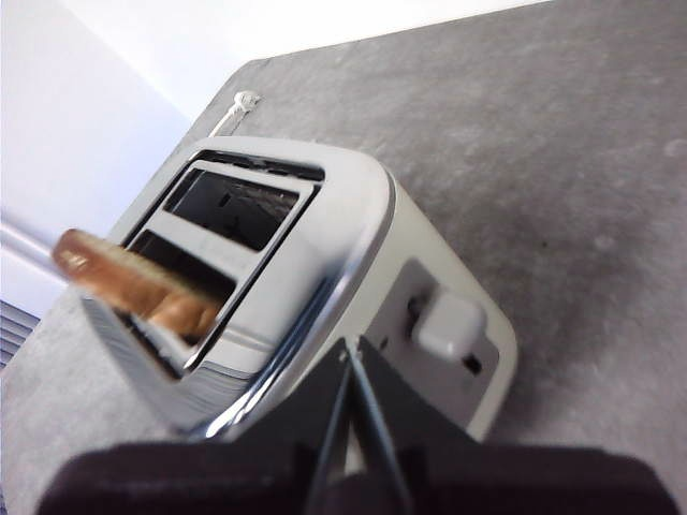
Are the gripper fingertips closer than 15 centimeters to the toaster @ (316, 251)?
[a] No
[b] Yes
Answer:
b
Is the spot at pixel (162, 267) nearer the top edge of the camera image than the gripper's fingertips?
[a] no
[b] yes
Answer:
b
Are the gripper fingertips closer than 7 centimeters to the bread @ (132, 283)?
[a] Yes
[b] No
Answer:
b
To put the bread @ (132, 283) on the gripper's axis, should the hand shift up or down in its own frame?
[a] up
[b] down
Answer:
b
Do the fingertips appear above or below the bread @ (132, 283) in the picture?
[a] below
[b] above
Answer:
a
